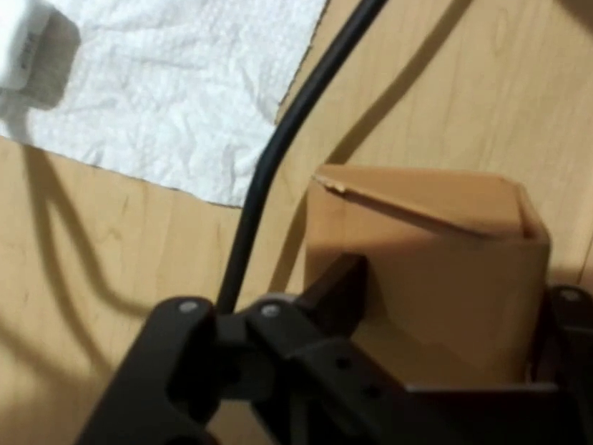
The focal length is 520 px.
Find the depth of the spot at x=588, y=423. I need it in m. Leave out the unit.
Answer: 0.078
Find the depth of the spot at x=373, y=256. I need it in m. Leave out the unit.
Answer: 0.151
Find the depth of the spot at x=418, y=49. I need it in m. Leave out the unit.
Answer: 0.209
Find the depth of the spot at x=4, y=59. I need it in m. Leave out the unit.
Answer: 0.161
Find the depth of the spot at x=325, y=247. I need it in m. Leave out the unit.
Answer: 0.158
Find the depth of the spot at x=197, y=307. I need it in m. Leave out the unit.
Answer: 0.120
